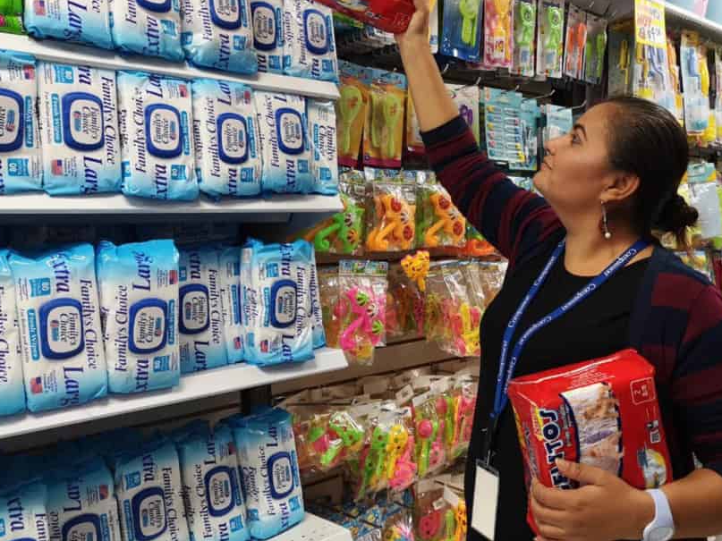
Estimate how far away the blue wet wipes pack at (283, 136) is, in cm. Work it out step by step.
Opposite edges: (280, 93), (287, 193)
Real size ≈ 21.8 cm
Size in the image = √((287 − 280)² + (193 − 93)²) = 100 px
Focal length ≈ 680 px
Depth = focal length × real size / size in the image = 680 × 21.8 / 100 = 148.2 cm
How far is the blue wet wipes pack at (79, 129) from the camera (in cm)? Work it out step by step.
Opposite edges: (76, 65), (83, 195)
Real size ≈ 22.5 cm
Size in the image = √((83 − 76)² + (195 − 65)²) = 130 px
Depth = focal length × real size / size in the image = 680 × 22.5 / 130 = 117.7 cm
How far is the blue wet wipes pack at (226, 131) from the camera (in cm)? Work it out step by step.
Opposite edges: (220, 80), (229, 198)
Real size ≈ 23.7 cm
Size in the image = √((229 − 220)² + (198 − 80)²) = 118 px
Depth = focal length × real size / size in the image = 680 × 23.7 / 118 = 136.6 cm
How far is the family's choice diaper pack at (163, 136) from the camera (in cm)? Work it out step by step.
Opposite edges: (154, 73), (159, 200)
Real size ≈ 23.5 cm
Size in the image = √((159 − 154)² + (200 − 73)²) = 127 px
Depth = focal length × real size / size in the image = 680 × 23.5 / 127 = 125.8 cm
